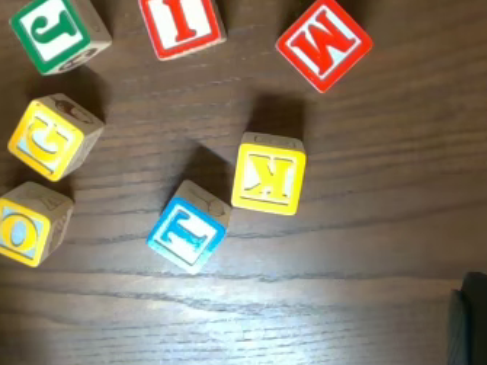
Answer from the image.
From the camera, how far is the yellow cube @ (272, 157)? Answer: 21.1 cm.
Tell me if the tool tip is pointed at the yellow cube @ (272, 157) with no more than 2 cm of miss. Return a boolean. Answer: False
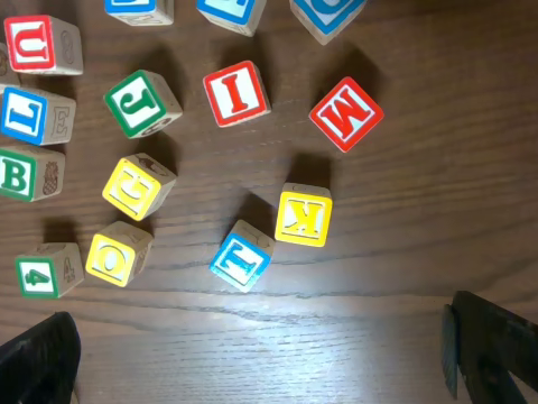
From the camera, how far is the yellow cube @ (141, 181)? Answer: 22.3 cm.
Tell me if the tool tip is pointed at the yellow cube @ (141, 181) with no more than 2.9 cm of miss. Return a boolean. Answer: False
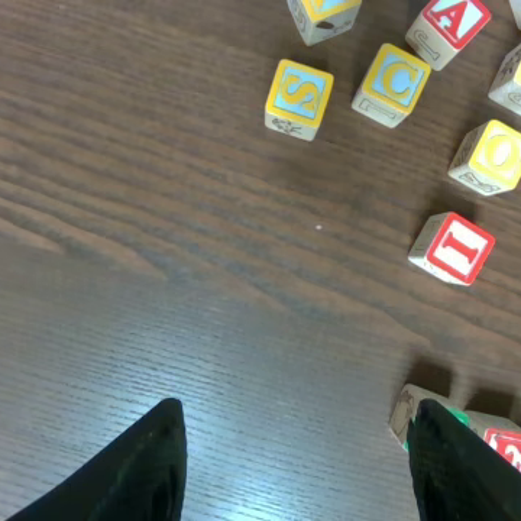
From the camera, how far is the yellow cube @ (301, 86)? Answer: 24.5 cm.
